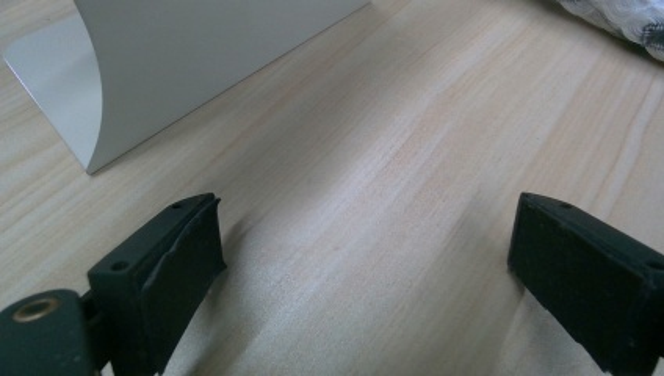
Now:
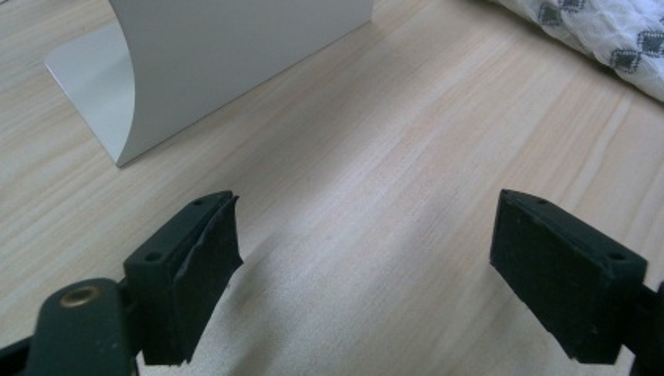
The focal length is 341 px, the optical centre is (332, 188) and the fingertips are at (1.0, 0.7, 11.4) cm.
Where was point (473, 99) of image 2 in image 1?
[490, 85]
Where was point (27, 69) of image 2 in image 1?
out of view
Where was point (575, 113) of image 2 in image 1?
[604, 97]
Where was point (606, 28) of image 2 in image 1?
[637, 1]
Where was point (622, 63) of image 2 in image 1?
[655, 39]
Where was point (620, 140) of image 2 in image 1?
[657, 125]
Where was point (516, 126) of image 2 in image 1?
[539, 113]
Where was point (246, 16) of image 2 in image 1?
out of view
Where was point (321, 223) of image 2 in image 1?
[326, 232]
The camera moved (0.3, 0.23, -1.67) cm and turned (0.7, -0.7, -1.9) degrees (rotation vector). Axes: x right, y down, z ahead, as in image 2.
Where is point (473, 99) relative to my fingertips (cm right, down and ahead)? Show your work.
Match in image 1: (490, 85)
Lens distortion: small
Without the rotation = (490, 85) rotated by (-0.7, 0.7, 1.9) degrees = (498, 94)
Disparity in x = 498 - 473 = 25 px
Pixels from centre = 498 - 332 = 166 px
Depth = (focal length * move right - pixels from centre * move ahead) / disparity = (341 * 0.3 - 166 * (-1.67)) / 25 = (102.3 - (-277.22)) / 25 = 379.52 / 25 = 15.2 cm
Right of the camera = (x - centre x) * depth / focal length = (473 - 332) * 15.2 / 341 = 6.3 cm
Down from the camera = (y - centre y) * depth / focal length = (99 - 188) * 15.2 / 341 = -4.0 cm
Offset = (right, down, depth) - fingertips = (6.3, -4.0, 15.2) - (1.0, 0.7, 11.4) = (5.3, -4.7, 3.8) cm
Between the fingers? no
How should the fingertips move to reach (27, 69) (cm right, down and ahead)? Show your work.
Match in image 1: out of view, so can't triangulate
Depth: about 15.8 cm
Right of the camera: about -14.3 cm
Down from the camera: about -5.5 cm
Offset = (right, down, depth) - fingertips = (-14.3, -5.5, 15.8) - (1.0, 0.7, 11.4) = (-15.3, -6.2, 4.4) cm
Between the fingers? no
